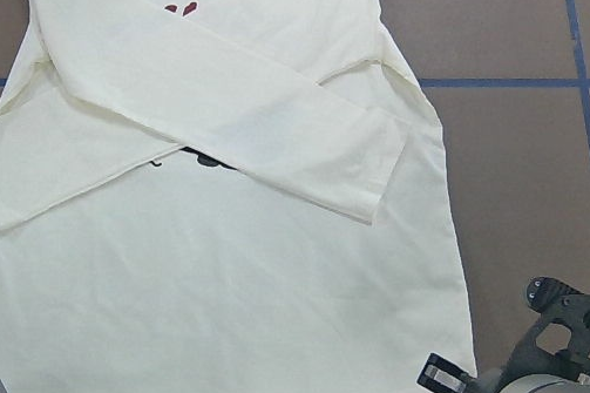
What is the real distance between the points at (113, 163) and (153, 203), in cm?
6.2
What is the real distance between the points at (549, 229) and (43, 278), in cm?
51.7
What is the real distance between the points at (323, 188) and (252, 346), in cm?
17.9
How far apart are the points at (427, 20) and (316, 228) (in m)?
0.282
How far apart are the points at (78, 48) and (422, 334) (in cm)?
46.9
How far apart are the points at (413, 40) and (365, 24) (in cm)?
6.1
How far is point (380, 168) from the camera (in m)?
0.856
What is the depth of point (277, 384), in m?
0.782
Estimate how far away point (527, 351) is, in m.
0.554
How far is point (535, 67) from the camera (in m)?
0.905
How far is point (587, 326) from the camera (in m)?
0.556
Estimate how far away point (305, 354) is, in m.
0.788
